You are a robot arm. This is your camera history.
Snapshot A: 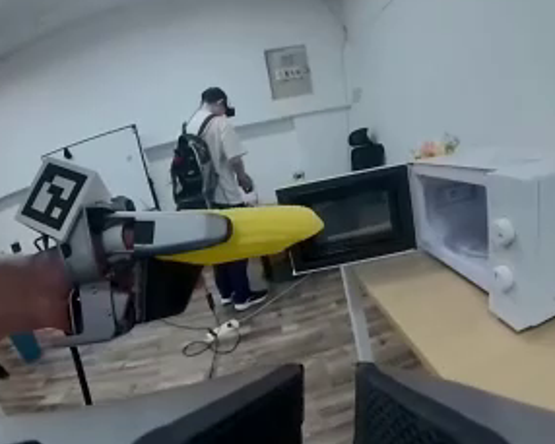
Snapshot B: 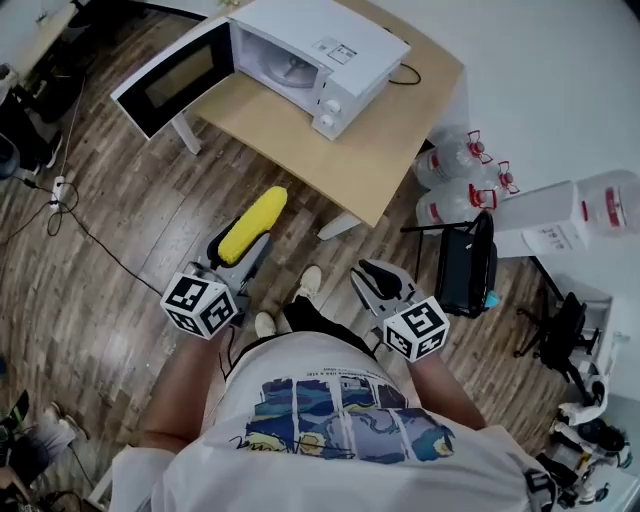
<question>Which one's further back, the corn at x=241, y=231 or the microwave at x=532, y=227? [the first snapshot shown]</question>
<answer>The microwave lies farther out.</answer>
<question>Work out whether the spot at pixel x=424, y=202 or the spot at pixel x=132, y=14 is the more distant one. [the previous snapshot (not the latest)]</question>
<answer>The spot at pixel x=132, y=14 sits farther back.</answer>
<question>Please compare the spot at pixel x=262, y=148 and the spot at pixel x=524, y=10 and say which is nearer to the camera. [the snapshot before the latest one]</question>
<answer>It looks like the spot at pixel x=524, y=10 is nearer.</answer>
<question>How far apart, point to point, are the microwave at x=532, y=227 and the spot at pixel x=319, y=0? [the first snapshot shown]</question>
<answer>Straight line: 11.0 ft.</answer>
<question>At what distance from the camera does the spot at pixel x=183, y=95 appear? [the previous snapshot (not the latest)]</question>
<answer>Around 9.3 ft.</answer>
